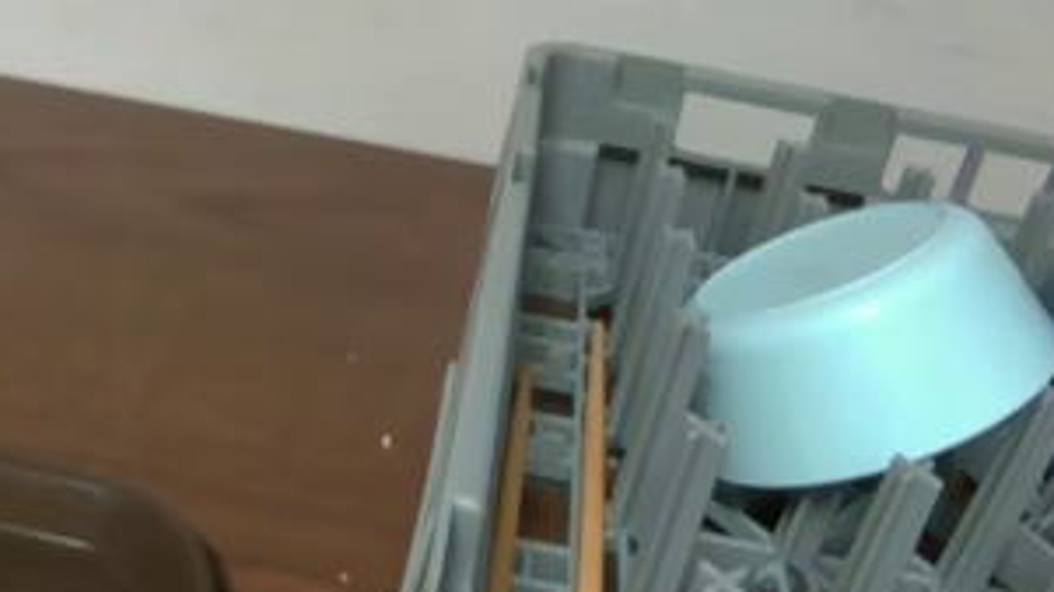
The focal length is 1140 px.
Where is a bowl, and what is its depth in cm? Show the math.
Position in the image: (887, 341)
Edges: (703, 396), (1028, 287)
Size in pixels = √((1028 − 703)² + (396 − 287)²) = 343 px
Physical size ≈ 9.9 cm
Depth = focal length × physical size / size in pixels = 1140 × 9.9 / 343 = 32.9 cm
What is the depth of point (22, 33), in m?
0.60
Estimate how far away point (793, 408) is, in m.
0.32
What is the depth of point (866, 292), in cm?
31.9
